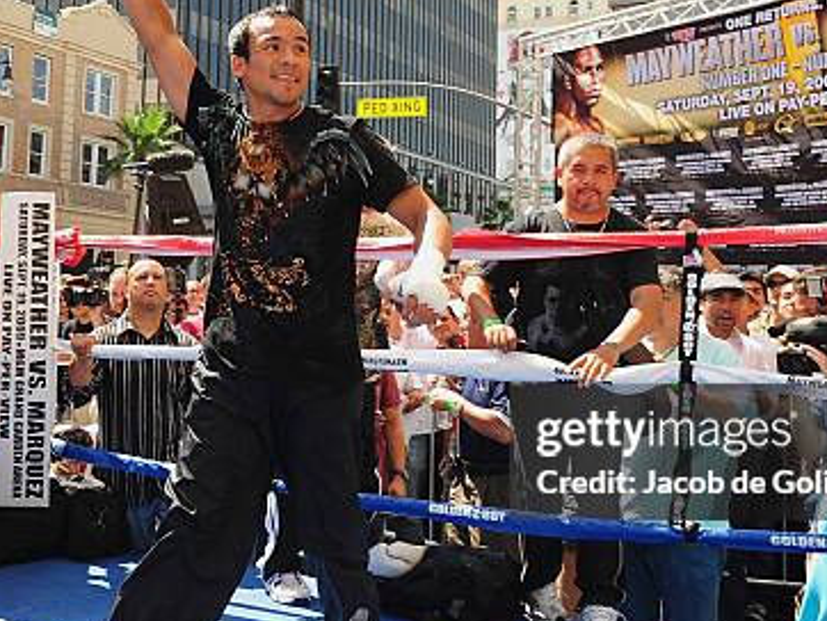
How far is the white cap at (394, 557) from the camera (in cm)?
398.4
